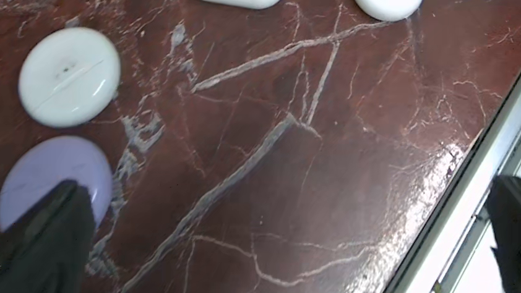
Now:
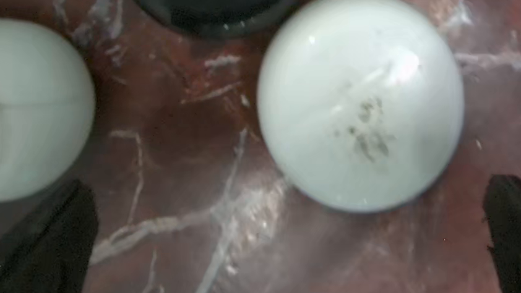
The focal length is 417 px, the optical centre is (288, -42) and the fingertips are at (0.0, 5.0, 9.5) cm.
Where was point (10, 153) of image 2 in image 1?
out of view
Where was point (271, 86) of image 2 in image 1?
out of view
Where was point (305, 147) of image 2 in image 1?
out of view
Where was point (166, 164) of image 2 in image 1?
[309, 16]
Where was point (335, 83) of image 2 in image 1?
out of view
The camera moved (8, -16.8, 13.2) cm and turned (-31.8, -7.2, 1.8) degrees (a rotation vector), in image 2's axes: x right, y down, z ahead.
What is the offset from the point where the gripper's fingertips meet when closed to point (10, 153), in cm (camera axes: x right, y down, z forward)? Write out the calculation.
Same point in image 1: out of view, so can't triangulate
Depth ≈ 9.3 cm
Right of the camera ≈ -6.2 cm
Down from the camera ≈ 4.1 cm
From the fingertips = (right, down, depth) − fingertips = (-6.2, 4.1, 9.3) − (0.0, 5.0, 9.5) = (-6.2, -0.9, -0.2) cm
Between the fingers? no
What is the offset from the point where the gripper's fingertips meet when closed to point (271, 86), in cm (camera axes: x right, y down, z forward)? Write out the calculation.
Same point in image 1: out of view, so can't triangulate
Depth ≈ 9.8 cm
Right of the camera ≈ -0.4 cm
Down from the camera ≈ 2.8 cm
From the fingertips = (right, down, depth) − fingertips = (-0.4, 2.8, 9.8) − (0.0, 5.0, 9.5) = (-0.4, -2.2, 0.3) cm
Between the fingers? no
